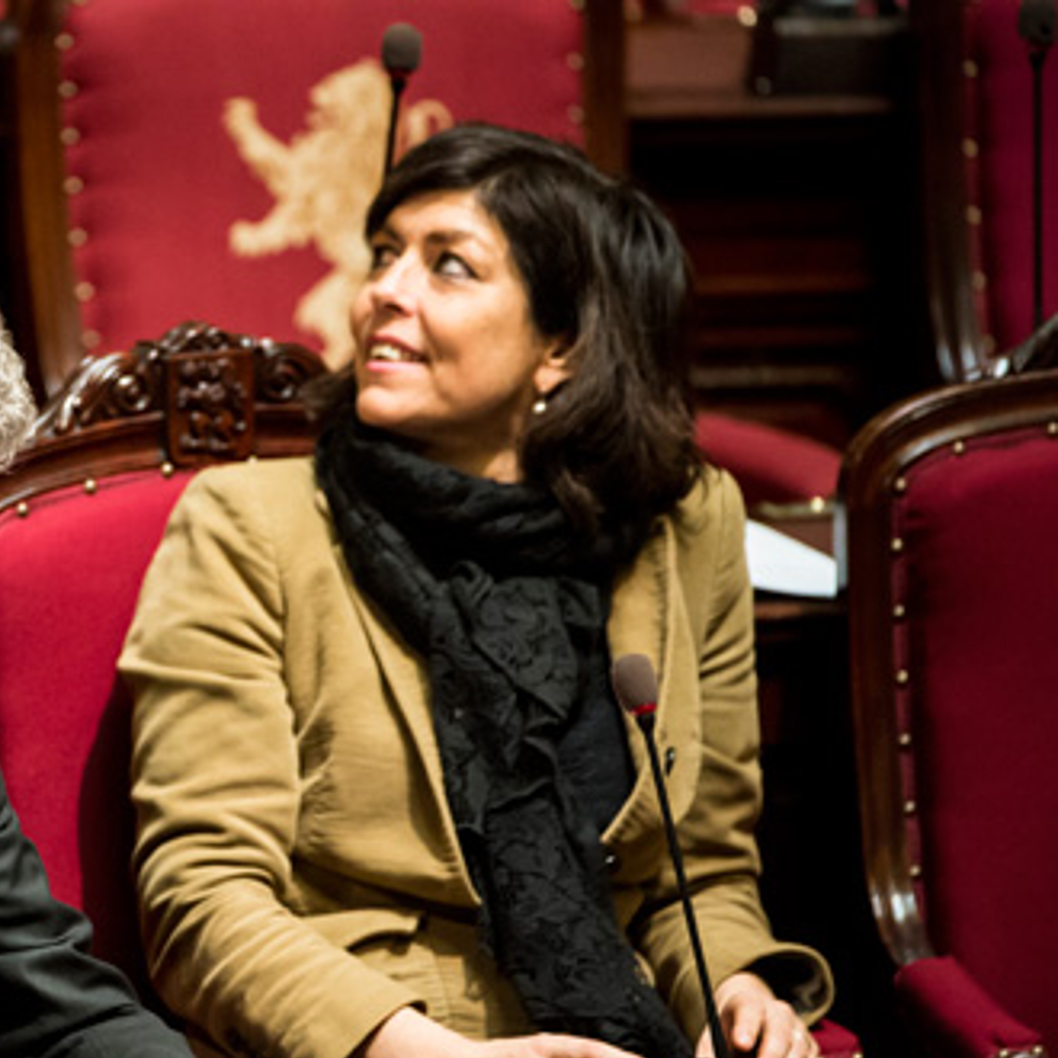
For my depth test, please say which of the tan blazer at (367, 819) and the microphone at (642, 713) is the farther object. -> The tan blazer
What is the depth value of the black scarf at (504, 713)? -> Around 283.3cm
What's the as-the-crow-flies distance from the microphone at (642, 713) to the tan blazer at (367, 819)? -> Around 48.9cm
